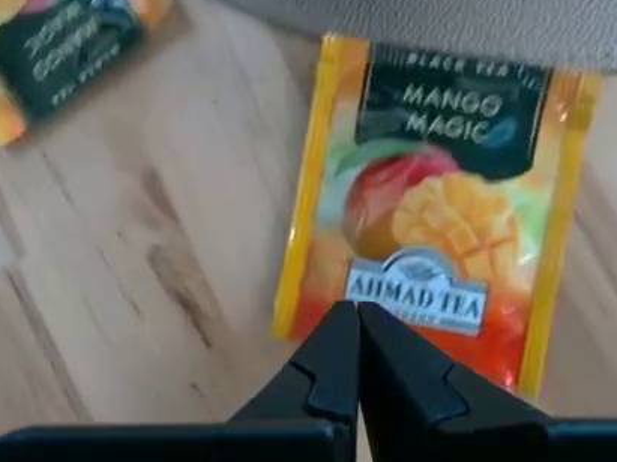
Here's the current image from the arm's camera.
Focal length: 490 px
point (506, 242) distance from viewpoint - 113 mm
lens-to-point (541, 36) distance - 116 mm
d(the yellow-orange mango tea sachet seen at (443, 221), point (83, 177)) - 96 mm
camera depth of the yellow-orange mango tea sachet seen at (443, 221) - 115 mm
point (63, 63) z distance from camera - 135 mm
